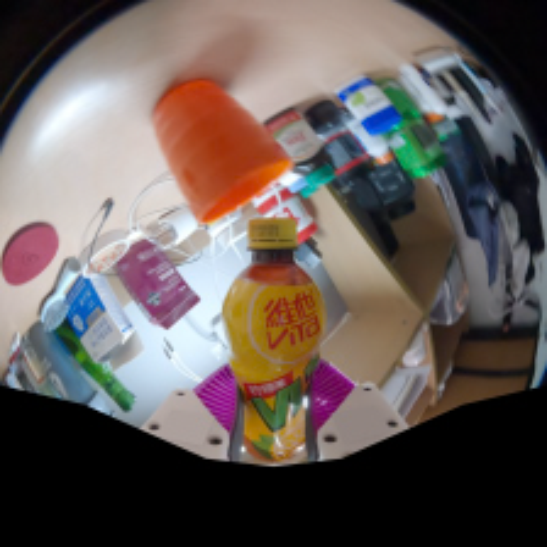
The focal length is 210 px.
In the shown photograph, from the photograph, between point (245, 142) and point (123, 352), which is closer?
point (245, 142)

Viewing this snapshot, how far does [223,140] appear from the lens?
9.3cm

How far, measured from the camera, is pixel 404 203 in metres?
0.489

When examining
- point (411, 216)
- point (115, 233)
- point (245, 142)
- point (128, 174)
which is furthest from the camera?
point (411, 216)

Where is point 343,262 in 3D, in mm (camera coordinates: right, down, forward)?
(171, -24, 516)

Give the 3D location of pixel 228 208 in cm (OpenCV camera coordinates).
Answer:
(-3.5, -4.8, 15.5)

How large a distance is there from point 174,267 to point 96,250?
0.603ft

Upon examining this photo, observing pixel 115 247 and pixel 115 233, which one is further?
pixel 115 247

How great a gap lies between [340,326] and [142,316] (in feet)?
1.844

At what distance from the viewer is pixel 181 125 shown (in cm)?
9.4

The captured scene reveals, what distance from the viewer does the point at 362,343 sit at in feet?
1.477

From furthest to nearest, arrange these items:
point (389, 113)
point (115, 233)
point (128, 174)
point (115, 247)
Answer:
1. point (115, 247)
2. point (115, 233)
3. point (389, 113)
4. point (128, 174)

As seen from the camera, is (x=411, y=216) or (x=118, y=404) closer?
(x=118, y=404)

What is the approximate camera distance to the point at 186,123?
0.307ft

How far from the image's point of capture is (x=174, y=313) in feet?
1.139

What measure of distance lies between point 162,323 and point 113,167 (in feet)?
0.903

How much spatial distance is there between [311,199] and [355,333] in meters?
0.349

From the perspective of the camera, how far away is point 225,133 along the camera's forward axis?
3.70 inches

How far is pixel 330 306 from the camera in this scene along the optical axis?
0.731 m

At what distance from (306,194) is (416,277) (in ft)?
1.353

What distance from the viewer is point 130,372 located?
1.520 ft

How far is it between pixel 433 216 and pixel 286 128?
616mm

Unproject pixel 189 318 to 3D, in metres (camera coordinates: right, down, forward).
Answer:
(-0.239, 0.130, 0.554)
